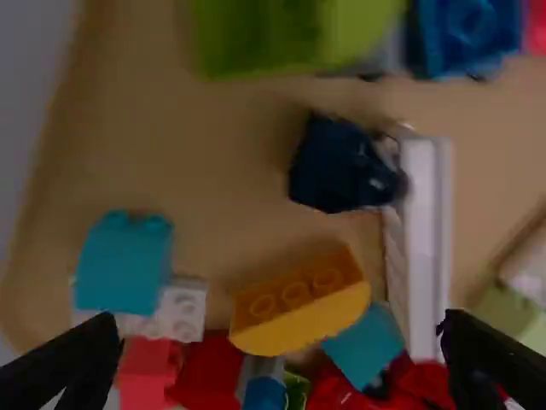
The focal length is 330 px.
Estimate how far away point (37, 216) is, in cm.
15.2
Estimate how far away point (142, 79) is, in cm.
13.5
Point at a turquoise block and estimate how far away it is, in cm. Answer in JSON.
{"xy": [363, 349], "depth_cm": 16.1}
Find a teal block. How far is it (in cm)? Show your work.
Pixel: (124, 266)
Edge pixels: (119, 312), (128, 213)
Size in the image = sqrt((128 - 119)**2 + (312 - 213)**2) = 99 px
Actual size ~ 4.3 cm
Distance = focal length * actual size / size in the image = 330 * 4.3 / 99 = 14.3 cm
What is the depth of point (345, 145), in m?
0.116
